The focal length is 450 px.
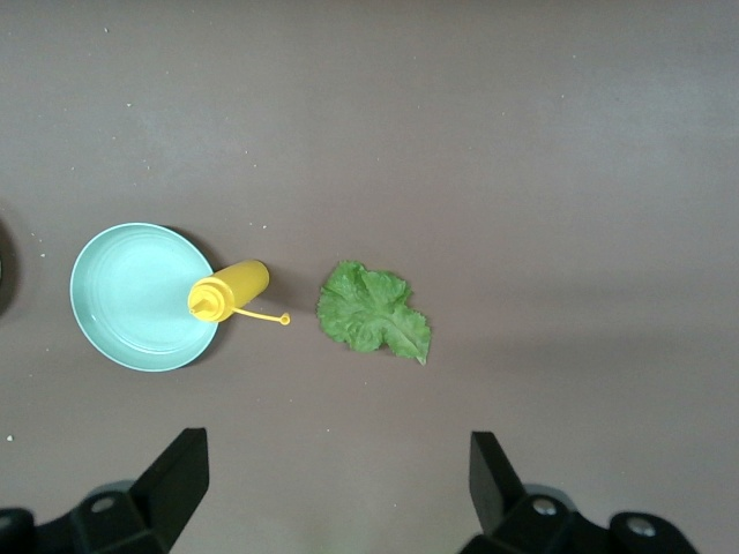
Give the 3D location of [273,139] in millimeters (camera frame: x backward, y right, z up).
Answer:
(-553, -123, 174)

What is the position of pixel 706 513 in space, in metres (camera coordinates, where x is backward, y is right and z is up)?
(-0.626, 0.471, -0.331)

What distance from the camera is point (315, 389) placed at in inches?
24.23

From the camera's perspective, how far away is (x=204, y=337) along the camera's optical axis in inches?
23.11

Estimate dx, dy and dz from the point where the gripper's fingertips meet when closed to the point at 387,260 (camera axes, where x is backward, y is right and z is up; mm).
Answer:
(-412, 30, 84)

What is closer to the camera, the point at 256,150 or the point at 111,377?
the point at 256,150

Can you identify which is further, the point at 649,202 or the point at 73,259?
the point at 73,259

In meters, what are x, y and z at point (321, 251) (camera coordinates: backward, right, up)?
(-0.577, -0.066, 0.036)

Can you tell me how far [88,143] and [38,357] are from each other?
30.9 centimetres

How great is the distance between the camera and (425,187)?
55.7cm

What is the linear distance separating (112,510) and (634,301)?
0.617 meters

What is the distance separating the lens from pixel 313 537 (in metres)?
0.662

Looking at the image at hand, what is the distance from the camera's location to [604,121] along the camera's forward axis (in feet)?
1.750

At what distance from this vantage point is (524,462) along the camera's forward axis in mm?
622

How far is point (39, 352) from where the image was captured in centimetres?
62.2

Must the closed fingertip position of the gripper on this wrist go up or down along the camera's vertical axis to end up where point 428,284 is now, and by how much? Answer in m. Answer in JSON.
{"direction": "up", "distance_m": 0.053}

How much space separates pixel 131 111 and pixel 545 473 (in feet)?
2.402

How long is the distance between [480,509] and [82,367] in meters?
0.662

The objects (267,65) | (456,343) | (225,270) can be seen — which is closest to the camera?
(225,270)

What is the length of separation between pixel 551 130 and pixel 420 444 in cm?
44.6

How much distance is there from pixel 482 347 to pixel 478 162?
0.240 metres

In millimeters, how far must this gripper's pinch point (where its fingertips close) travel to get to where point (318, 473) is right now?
529

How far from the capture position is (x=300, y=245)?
0.577 m

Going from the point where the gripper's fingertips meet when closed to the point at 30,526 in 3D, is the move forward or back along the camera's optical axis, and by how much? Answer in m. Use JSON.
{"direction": "back", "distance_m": 0.060}

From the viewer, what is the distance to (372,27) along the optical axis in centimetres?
52.4

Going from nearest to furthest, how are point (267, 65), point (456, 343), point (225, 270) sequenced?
point (225, 270)
point (267, 65)
point (456, 343)

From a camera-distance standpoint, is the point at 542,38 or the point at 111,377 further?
the point at 111,377
